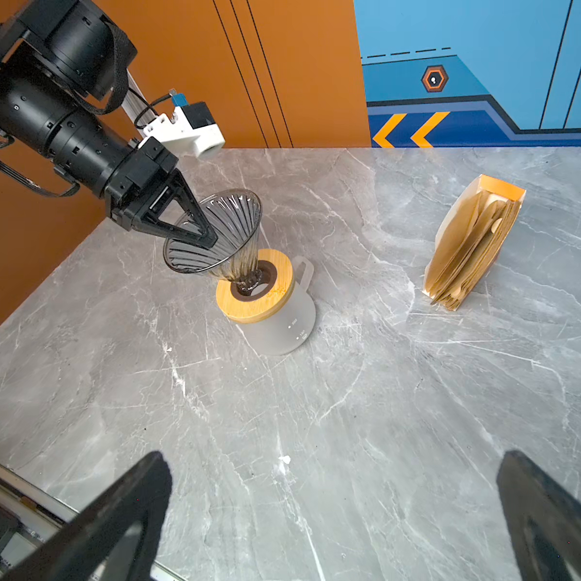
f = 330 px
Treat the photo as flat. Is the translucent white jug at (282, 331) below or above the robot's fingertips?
Above.
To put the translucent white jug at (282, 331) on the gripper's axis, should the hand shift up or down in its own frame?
Down.
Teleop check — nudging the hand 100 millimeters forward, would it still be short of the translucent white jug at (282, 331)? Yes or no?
Yes.
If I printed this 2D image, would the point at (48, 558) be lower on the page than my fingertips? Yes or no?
Yes.
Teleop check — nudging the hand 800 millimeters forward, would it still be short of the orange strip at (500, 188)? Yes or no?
No.
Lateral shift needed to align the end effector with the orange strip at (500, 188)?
Right: 198 millimeters.
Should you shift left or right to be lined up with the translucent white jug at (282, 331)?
Left.
